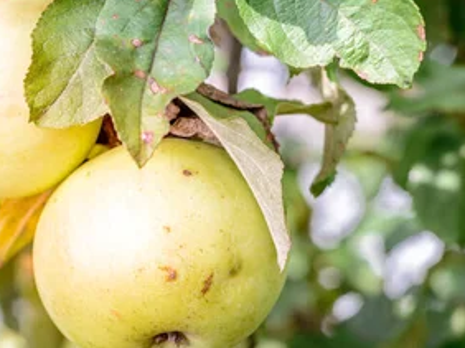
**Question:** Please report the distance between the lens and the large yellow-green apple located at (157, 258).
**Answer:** ~19.6 in

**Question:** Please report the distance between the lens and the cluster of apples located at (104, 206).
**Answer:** ~19.8 in

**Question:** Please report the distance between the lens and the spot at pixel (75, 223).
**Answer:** ~20.1 in

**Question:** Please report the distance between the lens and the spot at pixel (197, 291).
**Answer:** ~19.8 in

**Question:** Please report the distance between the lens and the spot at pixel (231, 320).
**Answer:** ~20.3 in

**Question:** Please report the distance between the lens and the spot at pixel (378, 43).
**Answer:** ~19.5 in

